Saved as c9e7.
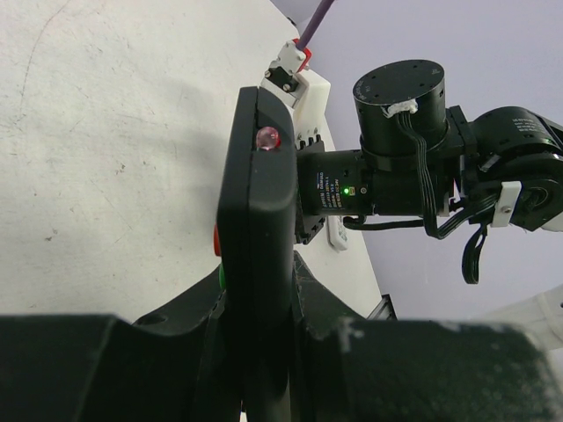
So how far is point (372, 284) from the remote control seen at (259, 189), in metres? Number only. 0.755
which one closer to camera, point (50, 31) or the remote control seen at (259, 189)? remote control seen at (259, 189)
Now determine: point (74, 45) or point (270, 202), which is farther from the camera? point (74, 45)
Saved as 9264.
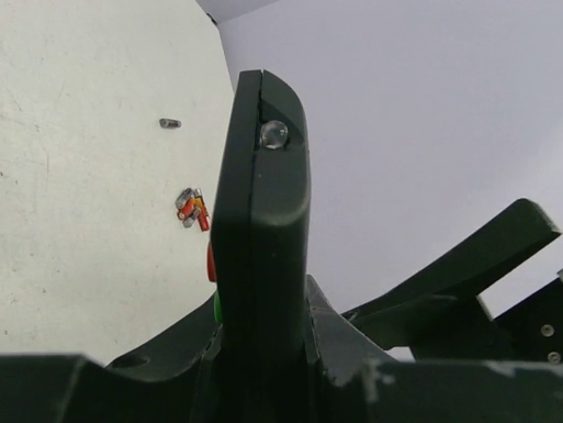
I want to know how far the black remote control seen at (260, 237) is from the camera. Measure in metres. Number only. 0.063
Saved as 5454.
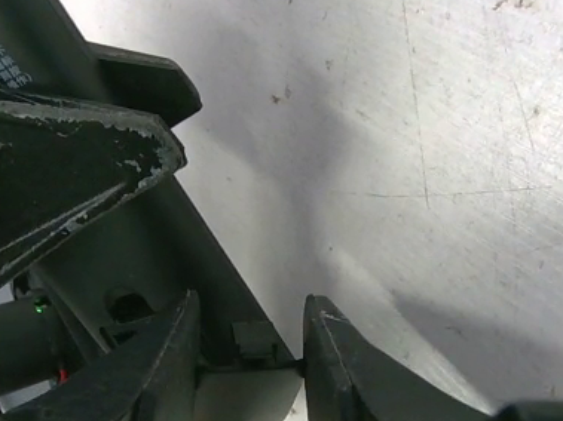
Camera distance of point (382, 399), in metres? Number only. 0.080
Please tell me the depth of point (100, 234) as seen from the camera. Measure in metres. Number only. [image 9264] 0.356
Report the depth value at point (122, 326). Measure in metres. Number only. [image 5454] 0.150
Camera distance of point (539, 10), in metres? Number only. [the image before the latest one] 0.801
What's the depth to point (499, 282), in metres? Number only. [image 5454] 0.129
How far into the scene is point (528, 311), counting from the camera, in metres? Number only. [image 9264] 0.194
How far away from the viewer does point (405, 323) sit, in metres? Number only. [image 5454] 0.154
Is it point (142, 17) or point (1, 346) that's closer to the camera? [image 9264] point (1, 346)
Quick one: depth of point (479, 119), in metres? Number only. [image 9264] 0.809
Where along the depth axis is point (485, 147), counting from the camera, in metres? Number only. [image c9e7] 0.241
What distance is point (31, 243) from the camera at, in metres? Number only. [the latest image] 0.129
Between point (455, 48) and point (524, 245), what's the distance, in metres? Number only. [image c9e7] 0.440
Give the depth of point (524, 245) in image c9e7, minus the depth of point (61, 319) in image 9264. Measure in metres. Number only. 0.406
